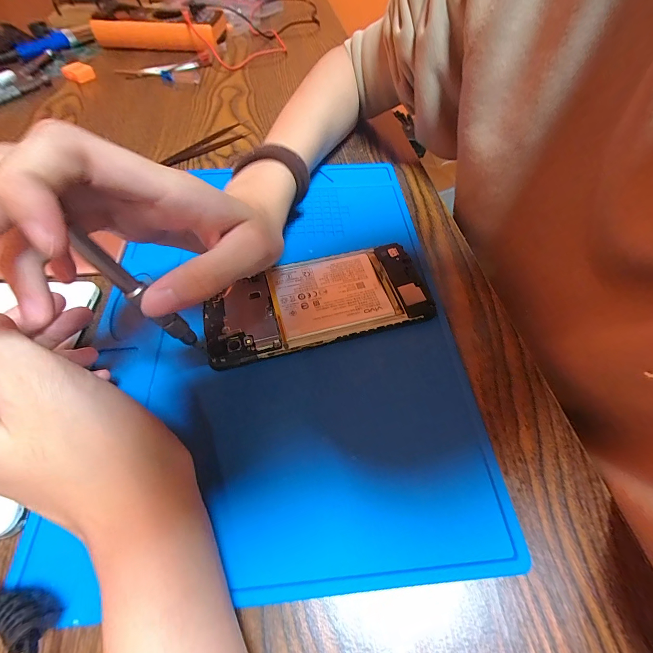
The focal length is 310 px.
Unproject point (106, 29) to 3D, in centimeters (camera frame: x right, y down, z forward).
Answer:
(-32.1, -43.4, 44.9)

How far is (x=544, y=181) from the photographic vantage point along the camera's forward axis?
0.227 meters

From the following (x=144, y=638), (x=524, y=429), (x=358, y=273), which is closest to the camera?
(x=144, y=638)

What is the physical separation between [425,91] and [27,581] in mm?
382

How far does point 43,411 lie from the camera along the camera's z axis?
0.341ft

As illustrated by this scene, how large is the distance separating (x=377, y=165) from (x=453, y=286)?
157 millimetres

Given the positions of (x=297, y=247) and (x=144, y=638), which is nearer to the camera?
(x=144, y=638)

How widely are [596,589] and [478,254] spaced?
24.7 cm

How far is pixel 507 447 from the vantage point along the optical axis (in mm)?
168

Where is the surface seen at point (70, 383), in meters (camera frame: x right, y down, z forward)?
(-0.092, 0.021, 0.111)

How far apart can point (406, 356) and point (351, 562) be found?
0.111 metres

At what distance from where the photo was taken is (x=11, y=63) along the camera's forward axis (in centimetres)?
44.0

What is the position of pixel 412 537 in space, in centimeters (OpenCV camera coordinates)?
(4.0, 9.8, 14.3)

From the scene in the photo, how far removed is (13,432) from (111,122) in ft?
1.292

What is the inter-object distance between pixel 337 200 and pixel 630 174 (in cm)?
19.6

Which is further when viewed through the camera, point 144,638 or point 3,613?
point 3,613

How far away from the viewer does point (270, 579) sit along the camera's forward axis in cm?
13.4

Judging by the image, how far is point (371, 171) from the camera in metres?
0.303

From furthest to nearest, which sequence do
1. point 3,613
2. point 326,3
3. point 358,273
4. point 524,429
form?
point 326,3 → point 358,273 → point 524,429 → point 3,613

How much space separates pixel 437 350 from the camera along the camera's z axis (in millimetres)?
199

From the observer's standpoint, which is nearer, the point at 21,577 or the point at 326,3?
the point at 21,577

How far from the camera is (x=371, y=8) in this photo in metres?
0.605

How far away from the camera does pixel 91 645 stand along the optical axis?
0.410 feet
